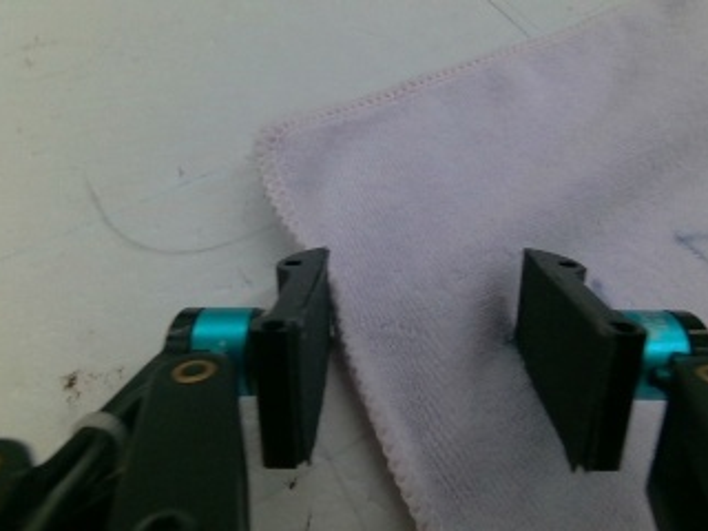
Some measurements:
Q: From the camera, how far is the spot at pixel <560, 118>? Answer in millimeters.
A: Roughly 130 millimeters.
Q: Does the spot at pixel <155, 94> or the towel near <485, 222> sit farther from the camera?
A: The spot at pixel <155, 94>.
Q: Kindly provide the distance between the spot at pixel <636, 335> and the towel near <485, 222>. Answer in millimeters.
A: Roughly 47 millimeters.
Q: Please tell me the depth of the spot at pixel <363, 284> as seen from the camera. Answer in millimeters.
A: Roughly 98 millimeters.
